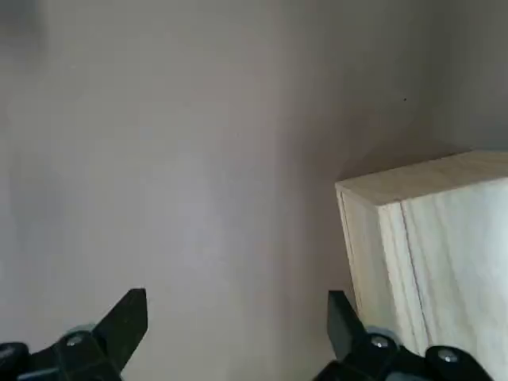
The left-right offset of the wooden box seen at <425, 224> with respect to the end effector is 8.0 inches right.
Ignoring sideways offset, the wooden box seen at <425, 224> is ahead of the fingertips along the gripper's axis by 8.1 inches.
